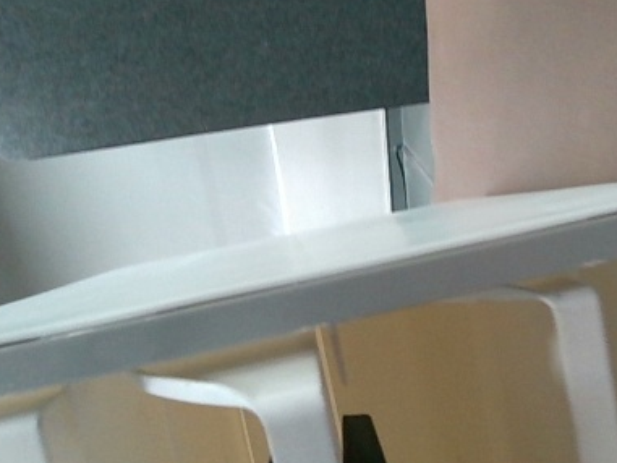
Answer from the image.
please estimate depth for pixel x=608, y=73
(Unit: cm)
28.1
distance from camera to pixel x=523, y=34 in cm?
36.5
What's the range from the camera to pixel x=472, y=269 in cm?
14.2
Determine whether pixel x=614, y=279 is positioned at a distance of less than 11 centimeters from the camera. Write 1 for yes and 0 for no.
0
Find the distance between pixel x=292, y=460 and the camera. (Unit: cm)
12.5
